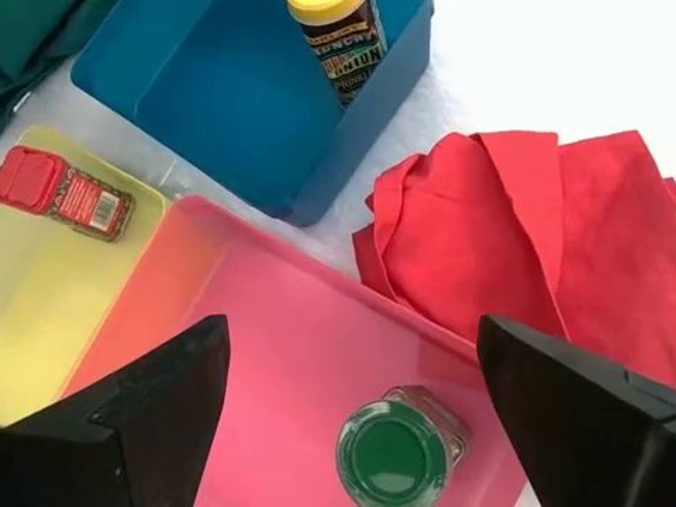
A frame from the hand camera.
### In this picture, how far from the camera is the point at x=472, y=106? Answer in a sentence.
In this image, the depth of the point at x=472, y=106 is roughly 0.33 m.

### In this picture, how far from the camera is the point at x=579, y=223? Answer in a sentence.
In this image, the depth of the point at x=579, y=223 is roughly 0.26 m.

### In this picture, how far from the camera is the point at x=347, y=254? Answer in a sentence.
In this image, the depth of the point at x=347, y=254 is roughly 0.33 m.

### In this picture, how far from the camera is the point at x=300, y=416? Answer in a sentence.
In this image, the depth of the point at x=300, y=416 is roughly 0.31 m.

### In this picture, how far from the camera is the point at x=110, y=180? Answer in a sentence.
In this image, the depth of the point at x=110, y=180 is roughly 0.40 m.

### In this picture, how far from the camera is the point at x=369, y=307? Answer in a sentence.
In this image, the depth of the point at x=369, y=307 is roughly 0.31 m.

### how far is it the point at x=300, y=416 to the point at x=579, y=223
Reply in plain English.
Straight-line distance, the point at x=300, y=416 to the point at x=579, y=223: 0.21 m.

